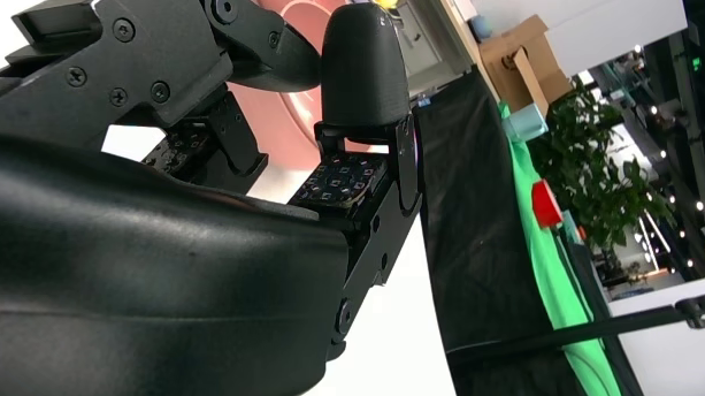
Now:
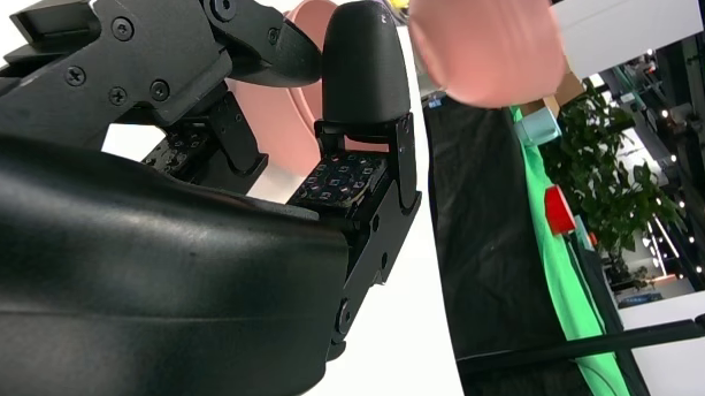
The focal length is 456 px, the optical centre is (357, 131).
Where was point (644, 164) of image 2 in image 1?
[634, 159]
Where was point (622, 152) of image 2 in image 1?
[613, 148]
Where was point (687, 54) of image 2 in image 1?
[674, 51]
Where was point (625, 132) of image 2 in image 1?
[614, 129]
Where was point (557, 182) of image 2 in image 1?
[548, 178]
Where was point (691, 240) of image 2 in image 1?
[682, 234]
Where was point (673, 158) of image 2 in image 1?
[663, 153]
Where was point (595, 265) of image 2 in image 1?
[584, 258]
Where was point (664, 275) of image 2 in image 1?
[656, 270]
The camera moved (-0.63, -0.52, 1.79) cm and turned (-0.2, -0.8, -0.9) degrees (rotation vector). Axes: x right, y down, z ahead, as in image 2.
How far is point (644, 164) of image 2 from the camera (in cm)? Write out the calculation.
Same point in image 1: (634, 159)
Lens distortion: small
With the camera's turn undone = (634, 159) rotated by (0.2, 0.8, 0.9) degrees = (642, 162)
Parallax in x = 642 - 644 = -2 px, too small to triangulate
Depth: about 317.3 cm
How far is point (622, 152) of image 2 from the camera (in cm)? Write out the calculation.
Same point in image 1: (613, 148)
Lens distortion: small
With the camera's turn undone = (613, 148) rotated by (0.2, 0.8, 0.9) degrees = (621, 151)
Parallax in x = 621 - 622 = -1 px, too small to triangulate
Depth: about 334.6 cm
